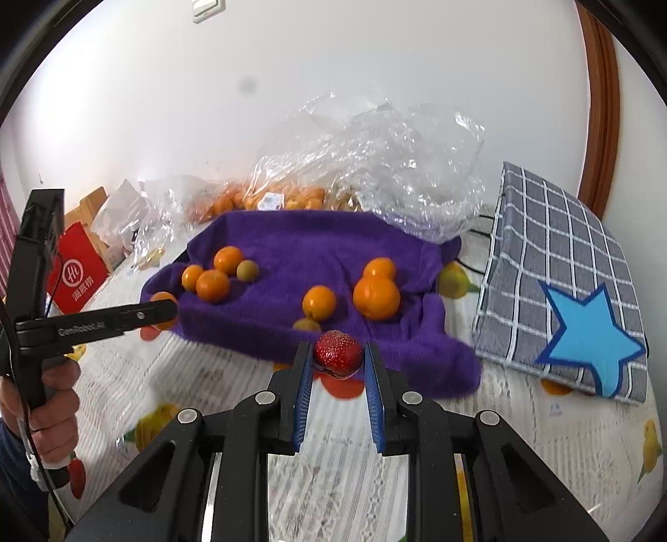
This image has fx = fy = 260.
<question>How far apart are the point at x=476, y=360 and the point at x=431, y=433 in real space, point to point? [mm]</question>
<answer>Somewhere around 149 millimetres.</answer>
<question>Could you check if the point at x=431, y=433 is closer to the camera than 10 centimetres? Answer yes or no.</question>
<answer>yes</answer>
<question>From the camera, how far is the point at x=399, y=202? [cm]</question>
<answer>Roughly 33.1 centimetres.</answer>
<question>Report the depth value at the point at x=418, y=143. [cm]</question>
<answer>It's roughly 24.5 centimetres from the lens.</answer>
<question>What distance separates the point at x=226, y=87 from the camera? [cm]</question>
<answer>It's about 39.6 centimetres away.</answer>
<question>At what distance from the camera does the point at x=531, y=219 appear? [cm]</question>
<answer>26.2 centimetres from the camera.</answer>
